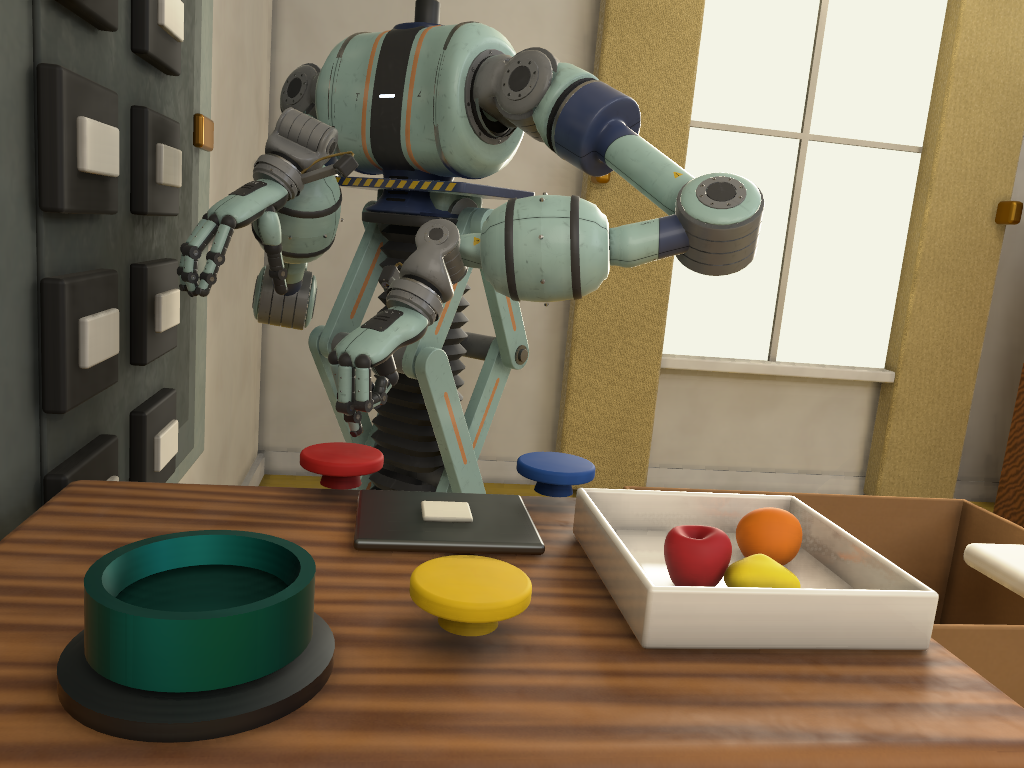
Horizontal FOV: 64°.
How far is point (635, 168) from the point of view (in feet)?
3.235

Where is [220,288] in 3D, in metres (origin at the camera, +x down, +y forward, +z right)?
(-0.283, 2.424, -0.863)

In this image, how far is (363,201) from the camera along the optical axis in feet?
10.766

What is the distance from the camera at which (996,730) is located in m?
0.548

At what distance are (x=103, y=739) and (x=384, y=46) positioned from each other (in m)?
1.029

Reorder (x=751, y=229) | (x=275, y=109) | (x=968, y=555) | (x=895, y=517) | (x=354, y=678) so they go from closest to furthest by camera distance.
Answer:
(x=354, y=678) → (x=751, y=229) → (x=968, y=555) → (x=895, y=517) → (x=275, y=109)

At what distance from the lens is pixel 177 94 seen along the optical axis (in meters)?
1.324

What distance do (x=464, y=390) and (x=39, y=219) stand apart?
8.793ft

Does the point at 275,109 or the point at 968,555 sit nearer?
the point at 968,555

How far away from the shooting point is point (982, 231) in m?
3.556

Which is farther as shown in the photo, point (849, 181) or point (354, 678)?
point (849, 181)

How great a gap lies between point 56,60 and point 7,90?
0.106 metres

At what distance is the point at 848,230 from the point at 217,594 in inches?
140.54

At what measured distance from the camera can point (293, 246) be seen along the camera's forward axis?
3.716ft

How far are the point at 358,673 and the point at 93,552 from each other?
0.983 feet

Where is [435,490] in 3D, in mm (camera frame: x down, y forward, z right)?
(176, 1351, -126)

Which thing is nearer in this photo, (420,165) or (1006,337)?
(420,165)

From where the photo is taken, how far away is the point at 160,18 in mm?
1105

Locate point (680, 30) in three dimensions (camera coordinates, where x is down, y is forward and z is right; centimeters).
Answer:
(-138.3, 320.1, 65.9)

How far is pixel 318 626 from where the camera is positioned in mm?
575

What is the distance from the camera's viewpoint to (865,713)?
55.5 cm

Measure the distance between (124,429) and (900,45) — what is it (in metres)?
3.528

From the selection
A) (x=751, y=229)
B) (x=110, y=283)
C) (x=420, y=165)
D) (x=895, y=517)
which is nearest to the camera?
(x=751, y=229)
